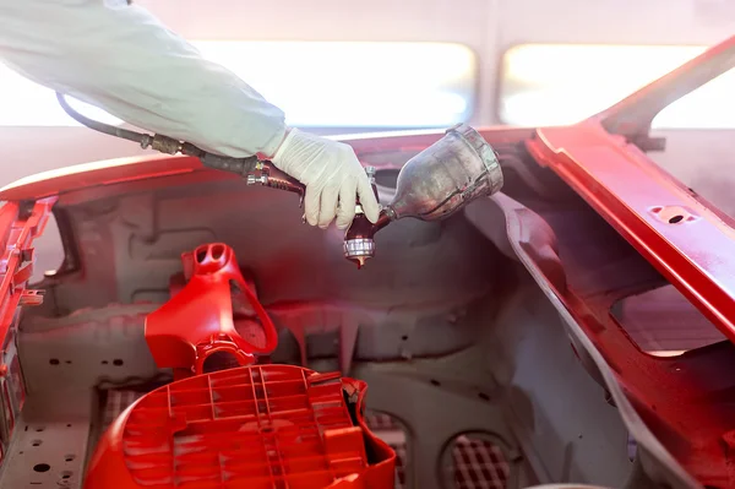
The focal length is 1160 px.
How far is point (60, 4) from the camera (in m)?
1.441
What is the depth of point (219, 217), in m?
1.874
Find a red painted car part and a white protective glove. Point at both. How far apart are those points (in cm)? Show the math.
Red painted car part: at (208, 315), depth: about 168.4 cm
White protective glove: at (327, 178), depth: about 157.7 cm
Offset in the image plane: about 26.2 cm
Depth offset = 168.4 - 157.7 = 10.7 cm
Straight-line distance = sqrt(offset in the image plane^2 + depth offset^2) = sqrt(26.2^2 + 10.7^2) = 28.3 cm
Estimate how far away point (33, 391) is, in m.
1.788
